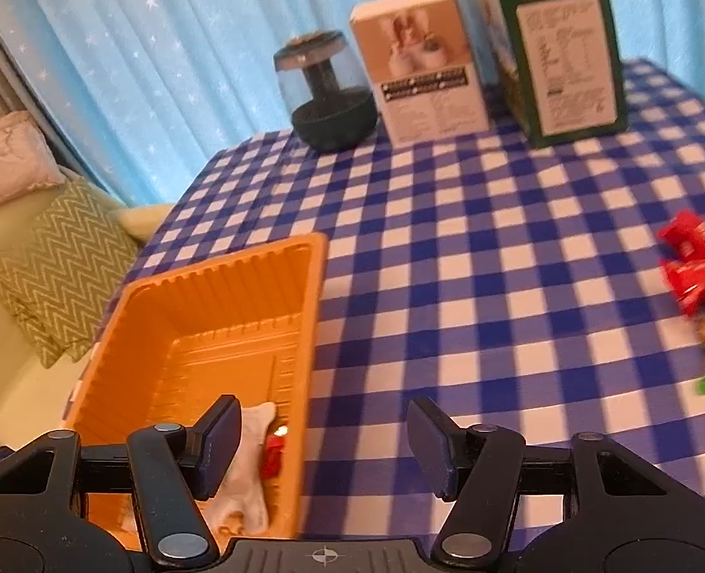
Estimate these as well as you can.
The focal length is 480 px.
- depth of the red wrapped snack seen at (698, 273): 28.2 centimetres.
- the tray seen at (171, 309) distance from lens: 45.7 centimetres.
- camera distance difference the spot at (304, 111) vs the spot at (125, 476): 59.4 centimetres.
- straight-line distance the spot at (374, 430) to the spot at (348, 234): 23.8 centimetres.
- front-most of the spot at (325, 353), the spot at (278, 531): The spot at (278, 531).
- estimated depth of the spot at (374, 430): 32.9 centimetres.
